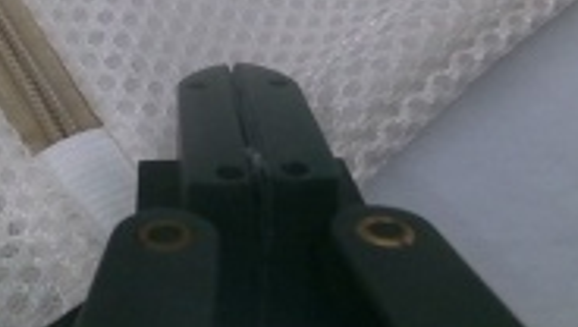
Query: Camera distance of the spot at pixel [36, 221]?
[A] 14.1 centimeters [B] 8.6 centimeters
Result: [B] 8.6 centimeters
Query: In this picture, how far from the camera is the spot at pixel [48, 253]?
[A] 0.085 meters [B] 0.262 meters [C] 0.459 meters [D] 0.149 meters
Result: [A] 0.085 meters
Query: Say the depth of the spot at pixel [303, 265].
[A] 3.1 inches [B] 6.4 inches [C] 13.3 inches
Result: [A] 3.1 inches
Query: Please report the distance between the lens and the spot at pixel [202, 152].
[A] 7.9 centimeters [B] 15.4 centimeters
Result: [A] 7.9 centimeters
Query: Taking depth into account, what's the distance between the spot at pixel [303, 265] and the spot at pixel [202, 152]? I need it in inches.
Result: 0.7 inches
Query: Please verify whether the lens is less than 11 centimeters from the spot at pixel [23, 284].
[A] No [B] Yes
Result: [B] Yes
